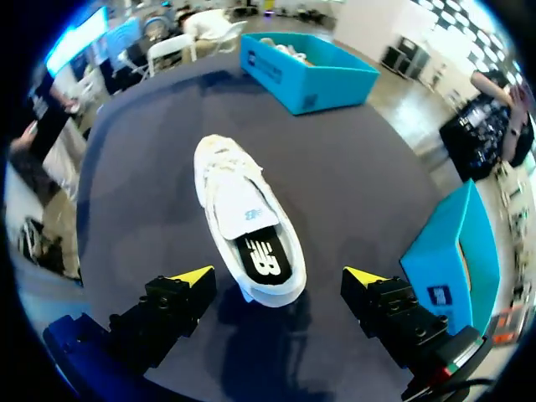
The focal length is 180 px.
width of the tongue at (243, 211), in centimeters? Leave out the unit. 5.6
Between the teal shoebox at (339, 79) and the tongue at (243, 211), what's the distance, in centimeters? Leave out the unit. 39.8
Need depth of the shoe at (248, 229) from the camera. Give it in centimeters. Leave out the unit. 17.9
